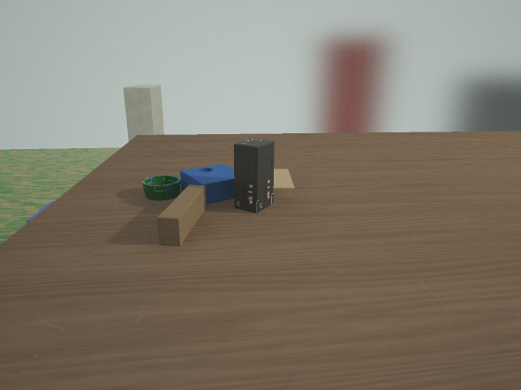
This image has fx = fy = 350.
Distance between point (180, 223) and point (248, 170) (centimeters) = 11.3
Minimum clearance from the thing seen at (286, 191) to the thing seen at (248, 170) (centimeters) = 1.5
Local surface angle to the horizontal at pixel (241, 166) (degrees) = 90
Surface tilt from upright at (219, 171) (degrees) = 90
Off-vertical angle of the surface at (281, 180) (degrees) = 90
